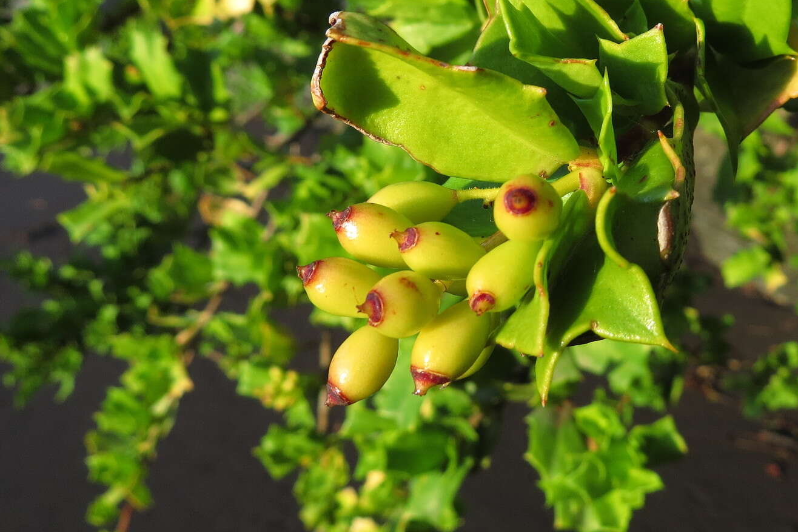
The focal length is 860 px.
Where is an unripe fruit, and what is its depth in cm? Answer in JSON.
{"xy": [449, 347], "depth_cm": 8.0}
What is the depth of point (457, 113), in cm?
8.9
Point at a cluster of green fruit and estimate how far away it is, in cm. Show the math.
Location: (427, 279)
Edges: (328, 379), (574, 173)
Size in pixels = sqrt((574 - 328)^2 + (379 - 173)^2) = 321 px
Real size: about 3.1 cm
Depth = focal length * real size / size in pixels = 860 * 3.1 / 321 = 8.3 cm
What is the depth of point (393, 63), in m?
0.086
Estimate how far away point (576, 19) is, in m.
0.097
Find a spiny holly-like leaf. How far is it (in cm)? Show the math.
Location: (436, 105)
Edges: (319, 60), (573, 157)
Size in pixels = sqrt((573 - 319)^2 + (157 - 60)^2) = 272 px
Real size: about 2.8 cm
Depth = focal length * real size / size in pixels = 860 * 2.8 / 272 = 8.9 cm
